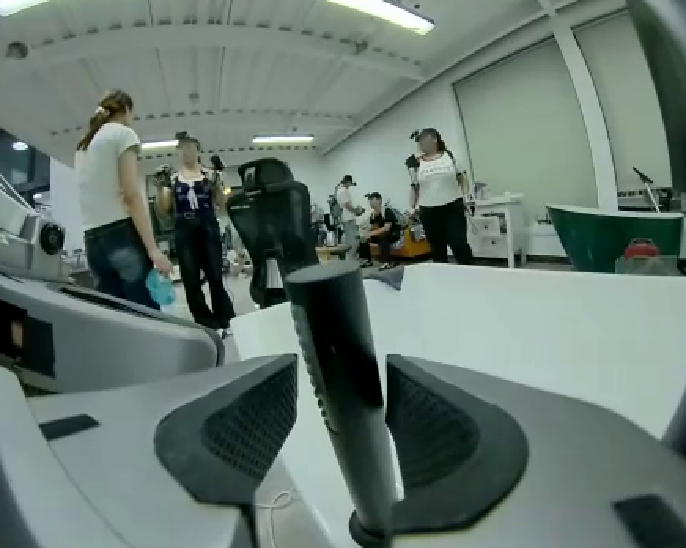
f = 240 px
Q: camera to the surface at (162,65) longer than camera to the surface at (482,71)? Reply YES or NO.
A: NO
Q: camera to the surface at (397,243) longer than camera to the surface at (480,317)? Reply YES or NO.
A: YES
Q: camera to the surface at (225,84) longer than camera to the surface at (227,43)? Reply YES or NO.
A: YES
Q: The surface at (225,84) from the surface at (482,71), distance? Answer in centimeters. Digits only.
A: 360
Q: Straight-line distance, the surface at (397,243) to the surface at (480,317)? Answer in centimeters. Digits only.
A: 295
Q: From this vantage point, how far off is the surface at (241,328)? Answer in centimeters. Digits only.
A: 60
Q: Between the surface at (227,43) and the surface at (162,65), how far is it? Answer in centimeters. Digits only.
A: 103
